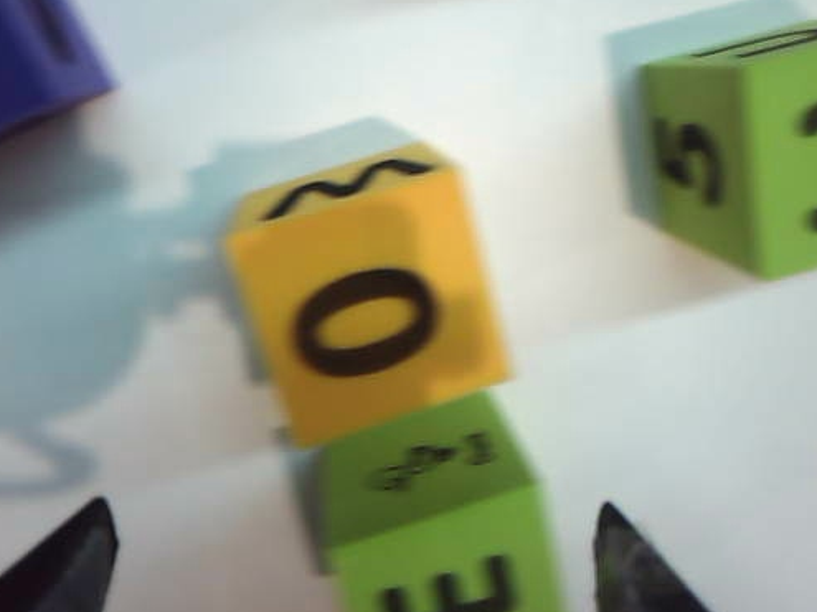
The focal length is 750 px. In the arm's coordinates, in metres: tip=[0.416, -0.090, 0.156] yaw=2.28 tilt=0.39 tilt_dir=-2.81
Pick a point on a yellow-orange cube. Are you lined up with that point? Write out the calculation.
Yellow-orange cube: pixel (368, 304)
Spot straight below the gripper: (336, 363)
Offset right in the picture ≈ 0.006 m
Offset up in the picture ≈ 0.013 m
Picture right, in the arm's axes = (cos(yaw), sin(yaw)) = (cos(2.28), sin(2.28)) = (-0.651, 0.759)
Picture up, in the arm's axes = (-sin(yaw), cos(yaw)) = (-0.759, -0.651)
Move = offset right × picture right + offset up × picture up = 0.006 × (-0.651, 0.759) + 0.013 × (-0.759, -0.651) = (-0.014, -0.004) m
Goal = tip + move = (0.416, -0.090) + (-0.014, -0.004) = (0.402, -0.094) m
Length of the move = √((-0.014)² + (-0.004)²) = 0.015 m
Lined up (within 0.02 m)? 0.015 < 0.02, so yes
